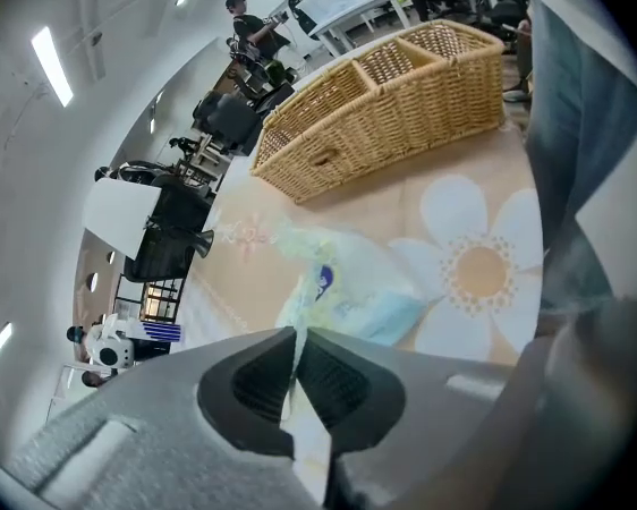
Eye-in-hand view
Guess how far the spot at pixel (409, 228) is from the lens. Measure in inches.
6.1 inches.
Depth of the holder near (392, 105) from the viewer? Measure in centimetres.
11.3 centimetres.
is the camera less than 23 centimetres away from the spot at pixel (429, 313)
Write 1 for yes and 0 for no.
1
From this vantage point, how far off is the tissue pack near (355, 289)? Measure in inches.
6.6 inches.
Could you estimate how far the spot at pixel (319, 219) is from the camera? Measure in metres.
0.226 metres.
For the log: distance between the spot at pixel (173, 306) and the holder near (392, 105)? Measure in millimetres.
4233 millimetres.
